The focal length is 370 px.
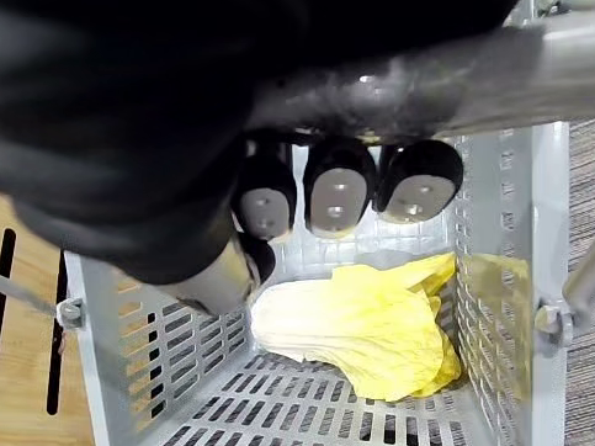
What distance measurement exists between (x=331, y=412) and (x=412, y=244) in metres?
0.173

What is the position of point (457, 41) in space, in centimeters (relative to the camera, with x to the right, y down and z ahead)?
(2.6, -2.9, 6.5)

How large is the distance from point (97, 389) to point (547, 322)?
0.812ft

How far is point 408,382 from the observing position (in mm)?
306

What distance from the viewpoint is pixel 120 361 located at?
0.799 feet

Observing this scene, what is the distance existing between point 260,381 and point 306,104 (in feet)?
1.043

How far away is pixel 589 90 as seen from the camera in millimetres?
64

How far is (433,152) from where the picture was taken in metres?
0.083

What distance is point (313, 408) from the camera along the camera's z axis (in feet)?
0.973

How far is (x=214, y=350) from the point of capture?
34.5 centimetres

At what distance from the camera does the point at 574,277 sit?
0.111 metres

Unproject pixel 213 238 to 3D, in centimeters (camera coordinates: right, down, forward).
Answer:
(-1.7, 0.3, 7.5)

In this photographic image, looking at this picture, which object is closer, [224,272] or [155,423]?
[224,272]

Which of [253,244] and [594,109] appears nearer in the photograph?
[594,109]

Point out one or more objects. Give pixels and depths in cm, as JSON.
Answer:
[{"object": "grey plastic basket", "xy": [191, 368], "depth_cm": 31.3}]

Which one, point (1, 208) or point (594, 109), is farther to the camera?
point (1, 208)

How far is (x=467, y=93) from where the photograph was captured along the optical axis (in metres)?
0.066

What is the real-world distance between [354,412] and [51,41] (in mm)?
312
